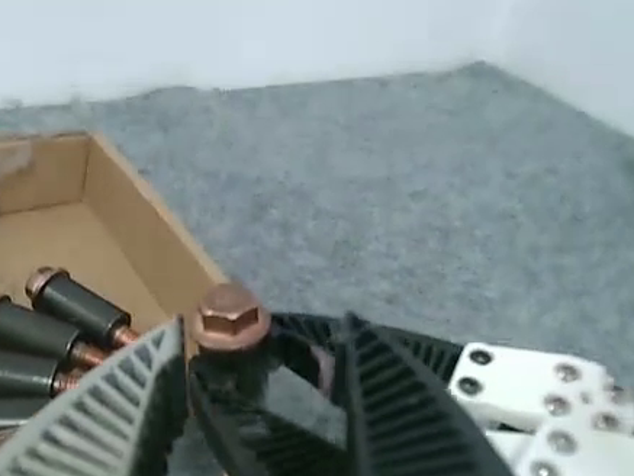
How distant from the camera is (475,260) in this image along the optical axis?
0.407 meters

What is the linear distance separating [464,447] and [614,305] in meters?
0.343

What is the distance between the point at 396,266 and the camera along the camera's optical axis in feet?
1.270

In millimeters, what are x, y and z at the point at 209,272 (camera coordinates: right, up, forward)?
(-45, -14, 274)

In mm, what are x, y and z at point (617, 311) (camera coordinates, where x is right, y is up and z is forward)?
(173, -43, 395)

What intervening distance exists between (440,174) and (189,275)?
0.843ft

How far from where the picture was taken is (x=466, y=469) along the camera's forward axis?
8.7 centimetres

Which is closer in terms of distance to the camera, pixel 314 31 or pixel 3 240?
pixel 3 240

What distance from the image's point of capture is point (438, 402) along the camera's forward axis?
0.102 meters

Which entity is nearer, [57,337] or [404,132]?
[57,337]

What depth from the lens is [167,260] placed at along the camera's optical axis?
0.296 m

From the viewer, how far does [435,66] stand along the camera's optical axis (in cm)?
68.5

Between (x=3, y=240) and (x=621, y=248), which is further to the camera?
(x=621, y=248)

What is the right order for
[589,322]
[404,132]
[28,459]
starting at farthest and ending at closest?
[404,132]
[589,322]
[28,459]

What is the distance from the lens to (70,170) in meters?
0.331

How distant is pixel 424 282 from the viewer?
0.379m

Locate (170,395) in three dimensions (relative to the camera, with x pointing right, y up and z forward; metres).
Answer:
(-0.026, -0.028, 0.112)

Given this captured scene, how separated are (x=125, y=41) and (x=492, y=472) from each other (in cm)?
43.5

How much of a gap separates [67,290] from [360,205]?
21.9 cm

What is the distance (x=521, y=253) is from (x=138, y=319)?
0.250 m

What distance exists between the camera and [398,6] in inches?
23.83

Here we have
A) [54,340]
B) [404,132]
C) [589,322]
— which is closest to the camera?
[54,340]

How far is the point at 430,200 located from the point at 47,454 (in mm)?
389
